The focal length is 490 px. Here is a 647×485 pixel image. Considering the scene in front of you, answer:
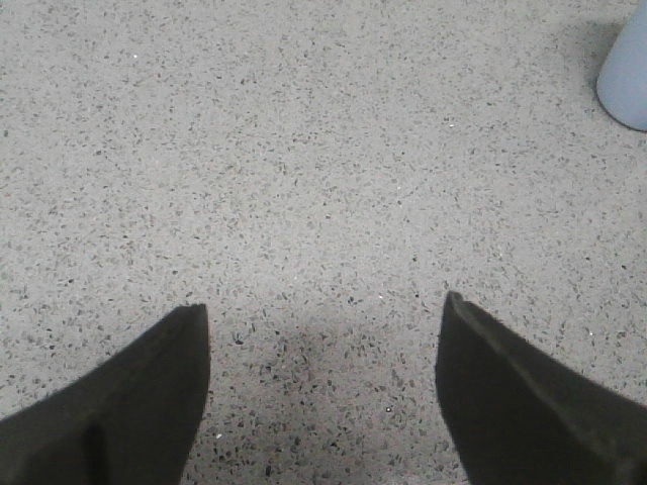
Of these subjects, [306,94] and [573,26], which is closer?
[306,94]

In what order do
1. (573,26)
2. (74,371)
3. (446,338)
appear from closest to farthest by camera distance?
(446,338)
(74,371)
(573,26)

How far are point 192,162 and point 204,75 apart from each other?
0.059 meters

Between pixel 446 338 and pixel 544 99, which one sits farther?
pixel 544 99

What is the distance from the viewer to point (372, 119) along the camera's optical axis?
28.9cm

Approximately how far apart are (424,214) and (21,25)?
0.838 ft

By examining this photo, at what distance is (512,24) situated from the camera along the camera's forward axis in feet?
1.100

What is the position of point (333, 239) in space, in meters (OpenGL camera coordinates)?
(0.004, -0.010, -0.254)

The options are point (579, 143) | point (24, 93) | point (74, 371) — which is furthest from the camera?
point (579, 143)

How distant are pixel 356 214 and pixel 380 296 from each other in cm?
4.5

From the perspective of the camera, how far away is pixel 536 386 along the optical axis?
0.077m

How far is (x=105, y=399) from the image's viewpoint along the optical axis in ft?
0.243

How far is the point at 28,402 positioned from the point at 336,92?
21.8cm

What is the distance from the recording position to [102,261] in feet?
0.776

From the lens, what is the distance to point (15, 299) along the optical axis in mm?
225

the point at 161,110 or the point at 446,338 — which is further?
the point at 161,110

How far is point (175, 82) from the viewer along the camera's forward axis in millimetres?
285

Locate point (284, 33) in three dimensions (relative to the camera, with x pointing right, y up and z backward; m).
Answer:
(-0.025, 0.116, -0.309)

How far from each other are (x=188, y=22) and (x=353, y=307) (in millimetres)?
200

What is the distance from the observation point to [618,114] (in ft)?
0.998

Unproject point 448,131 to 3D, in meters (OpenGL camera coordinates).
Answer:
(0.073, 0.052, -0.292)

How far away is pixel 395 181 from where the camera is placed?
273 mm

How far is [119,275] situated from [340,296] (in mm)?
105
